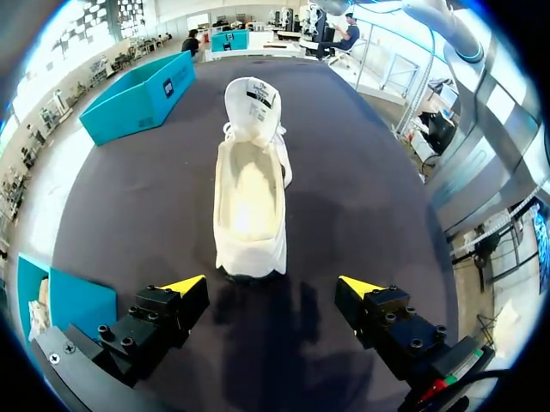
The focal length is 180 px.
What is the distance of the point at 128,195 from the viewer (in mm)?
277

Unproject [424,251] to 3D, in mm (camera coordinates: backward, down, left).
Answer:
(-251, 77, -286)

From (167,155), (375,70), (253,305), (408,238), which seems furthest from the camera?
(375,70)

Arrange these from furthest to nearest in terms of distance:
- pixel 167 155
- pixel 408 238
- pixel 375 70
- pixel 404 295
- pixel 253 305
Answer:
pixel 375 70 > pixel 167 155 > pixel 408 238 > pixel 253 305 > pixel 404 295

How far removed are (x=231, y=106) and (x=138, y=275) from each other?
27.5 centimetres

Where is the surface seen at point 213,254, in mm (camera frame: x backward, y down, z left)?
(-239, 62, 84)

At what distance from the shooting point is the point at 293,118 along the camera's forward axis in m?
0.397

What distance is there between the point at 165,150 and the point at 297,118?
316 mm

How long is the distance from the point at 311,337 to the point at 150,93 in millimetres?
576

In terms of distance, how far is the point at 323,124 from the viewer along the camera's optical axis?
1.296 ft

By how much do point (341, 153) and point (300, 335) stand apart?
0.338 m

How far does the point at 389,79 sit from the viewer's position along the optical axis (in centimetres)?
205.2

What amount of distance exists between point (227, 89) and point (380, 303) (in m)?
0.222

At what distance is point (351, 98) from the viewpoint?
499 mm

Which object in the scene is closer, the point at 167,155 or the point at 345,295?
the point at 345,295

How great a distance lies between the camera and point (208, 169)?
31.0 centimetres

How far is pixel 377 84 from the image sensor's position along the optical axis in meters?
2.225

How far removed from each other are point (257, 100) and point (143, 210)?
0.261 meters

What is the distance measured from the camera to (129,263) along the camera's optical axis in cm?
21.8

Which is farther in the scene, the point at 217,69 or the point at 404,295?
the point at 217,69

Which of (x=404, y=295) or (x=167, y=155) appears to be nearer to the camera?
(x=404, y=295)

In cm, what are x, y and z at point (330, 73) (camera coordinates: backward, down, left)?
(-62.6, -62.6, -26.0)

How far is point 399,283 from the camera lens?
0.224 m
